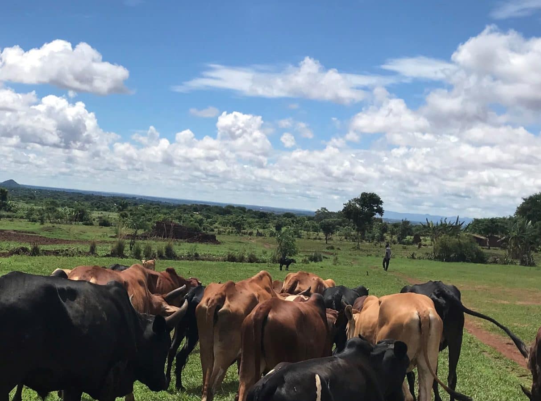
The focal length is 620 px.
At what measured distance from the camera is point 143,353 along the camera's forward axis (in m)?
8.18

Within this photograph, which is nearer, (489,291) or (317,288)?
(317,288)

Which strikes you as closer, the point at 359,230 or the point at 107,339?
the point at 107,339

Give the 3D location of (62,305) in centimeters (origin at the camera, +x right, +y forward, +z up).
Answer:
(-219, 628, -111)

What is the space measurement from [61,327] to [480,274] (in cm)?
3833

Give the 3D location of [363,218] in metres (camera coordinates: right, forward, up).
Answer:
(9.96, 71.67, -2.10)

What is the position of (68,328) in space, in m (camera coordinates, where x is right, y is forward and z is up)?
(-2.12, 6.28, -1.35)

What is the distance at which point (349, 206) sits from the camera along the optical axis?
235 feet

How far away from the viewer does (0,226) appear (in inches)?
2082

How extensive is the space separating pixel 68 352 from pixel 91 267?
5255 mm

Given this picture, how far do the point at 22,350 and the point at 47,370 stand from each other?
425 mm

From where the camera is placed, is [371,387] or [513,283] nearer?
[371,387]

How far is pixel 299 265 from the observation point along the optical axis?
127 ft

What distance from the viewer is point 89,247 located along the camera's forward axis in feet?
128

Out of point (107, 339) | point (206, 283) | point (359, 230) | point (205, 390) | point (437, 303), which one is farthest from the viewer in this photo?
point (359, 230)

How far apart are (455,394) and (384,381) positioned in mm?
4071

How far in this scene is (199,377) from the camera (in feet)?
40.0

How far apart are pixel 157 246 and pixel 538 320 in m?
25.9

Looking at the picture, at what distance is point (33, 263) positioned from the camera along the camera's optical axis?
26.7 m

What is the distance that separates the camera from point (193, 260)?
36517 millimetres

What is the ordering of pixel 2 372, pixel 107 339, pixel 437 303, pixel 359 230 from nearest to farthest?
1. pixel 2 372
2. pixel 107 339
3. pixel 437 303
4. pixel 359 230

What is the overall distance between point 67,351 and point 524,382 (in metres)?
11.4

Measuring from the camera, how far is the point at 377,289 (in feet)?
91.4
